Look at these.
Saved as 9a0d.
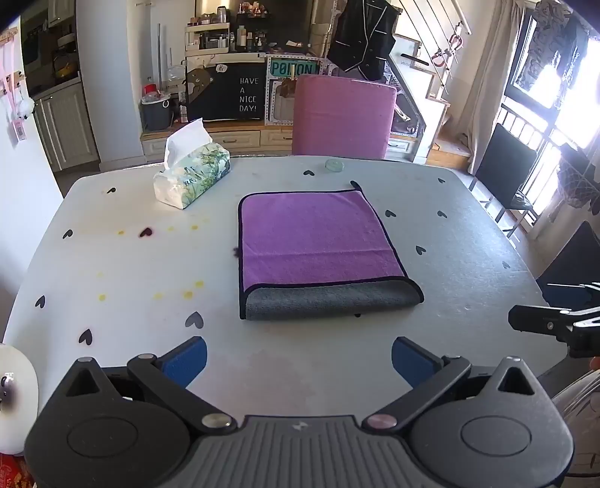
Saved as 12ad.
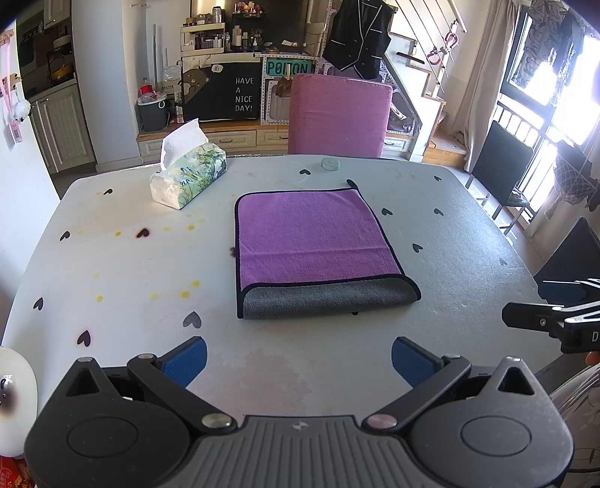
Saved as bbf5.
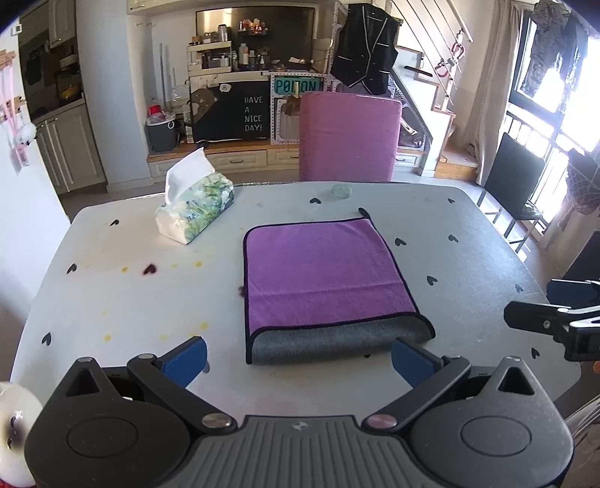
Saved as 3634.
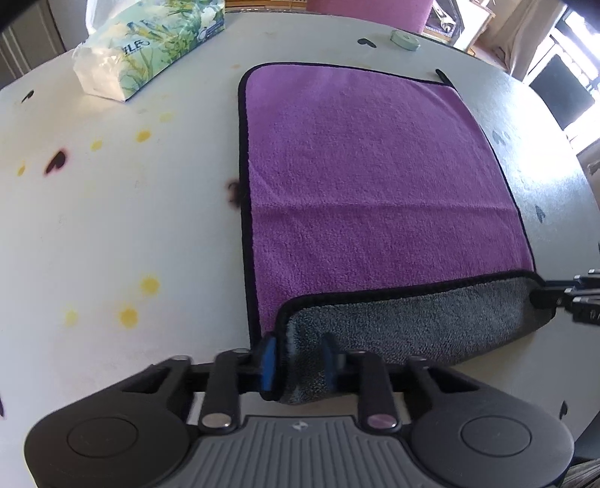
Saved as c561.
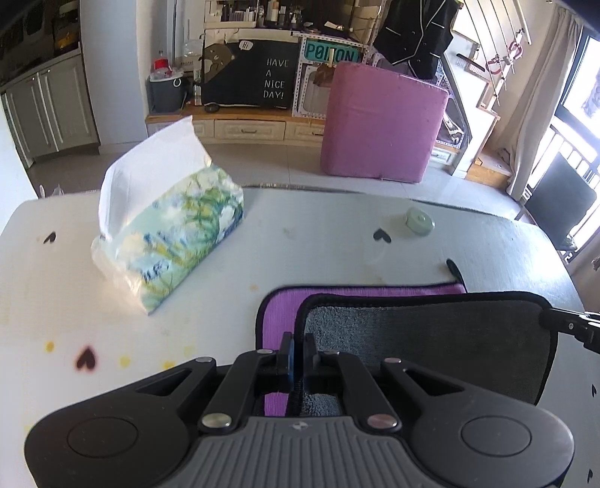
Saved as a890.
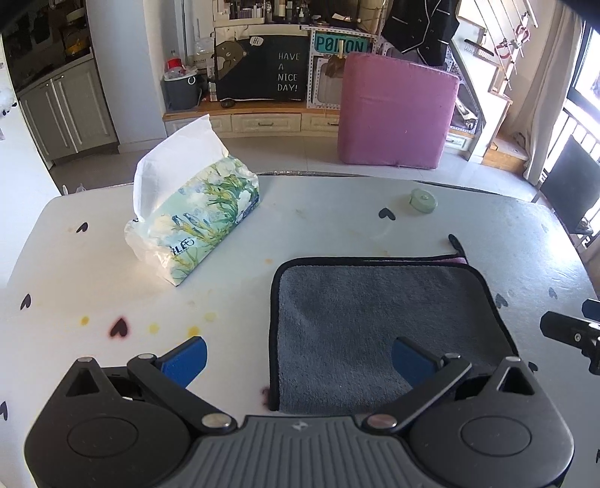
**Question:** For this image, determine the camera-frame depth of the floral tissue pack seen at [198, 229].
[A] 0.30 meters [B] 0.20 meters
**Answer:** A

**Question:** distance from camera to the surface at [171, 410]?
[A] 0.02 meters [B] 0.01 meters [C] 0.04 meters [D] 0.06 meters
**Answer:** D

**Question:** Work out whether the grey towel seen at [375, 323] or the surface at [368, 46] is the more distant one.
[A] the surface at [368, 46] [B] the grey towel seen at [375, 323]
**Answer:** A

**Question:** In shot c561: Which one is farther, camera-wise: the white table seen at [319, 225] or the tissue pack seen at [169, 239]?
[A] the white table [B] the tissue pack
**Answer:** A

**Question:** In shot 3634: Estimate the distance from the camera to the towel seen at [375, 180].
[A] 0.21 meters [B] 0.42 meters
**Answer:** A

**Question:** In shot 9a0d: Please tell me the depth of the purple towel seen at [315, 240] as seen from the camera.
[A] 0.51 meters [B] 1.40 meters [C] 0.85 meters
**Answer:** A

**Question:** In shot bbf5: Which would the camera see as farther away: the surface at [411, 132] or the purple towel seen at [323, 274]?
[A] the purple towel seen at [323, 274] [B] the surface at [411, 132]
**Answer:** B

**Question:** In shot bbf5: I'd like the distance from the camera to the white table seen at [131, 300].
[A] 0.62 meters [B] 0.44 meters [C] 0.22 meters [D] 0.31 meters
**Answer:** B

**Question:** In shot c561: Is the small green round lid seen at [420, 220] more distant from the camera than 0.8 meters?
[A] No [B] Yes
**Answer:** A

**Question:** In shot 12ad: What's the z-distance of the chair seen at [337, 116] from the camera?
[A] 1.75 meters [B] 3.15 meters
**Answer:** A

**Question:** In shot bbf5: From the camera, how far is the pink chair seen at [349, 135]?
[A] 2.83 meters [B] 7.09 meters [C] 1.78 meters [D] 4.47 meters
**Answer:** C

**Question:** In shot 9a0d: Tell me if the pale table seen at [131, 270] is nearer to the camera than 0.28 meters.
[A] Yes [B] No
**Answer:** B

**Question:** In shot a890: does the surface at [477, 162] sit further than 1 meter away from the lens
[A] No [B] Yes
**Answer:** B

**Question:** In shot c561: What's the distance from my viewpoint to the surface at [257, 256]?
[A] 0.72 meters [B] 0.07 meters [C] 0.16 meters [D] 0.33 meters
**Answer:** D

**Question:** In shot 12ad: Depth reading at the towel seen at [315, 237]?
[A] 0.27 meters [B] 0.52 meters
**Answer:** B

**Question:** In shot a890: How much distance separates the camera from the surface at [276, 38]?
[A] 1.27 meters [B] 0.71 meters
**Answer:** A

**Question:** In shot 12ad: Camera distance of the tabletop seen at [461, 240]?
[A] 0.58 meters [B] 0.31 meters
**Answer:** A

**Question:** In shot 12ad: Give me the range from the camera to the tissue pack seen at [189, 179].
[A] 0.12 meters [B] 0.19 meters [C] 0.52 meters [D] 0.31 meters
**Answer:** C

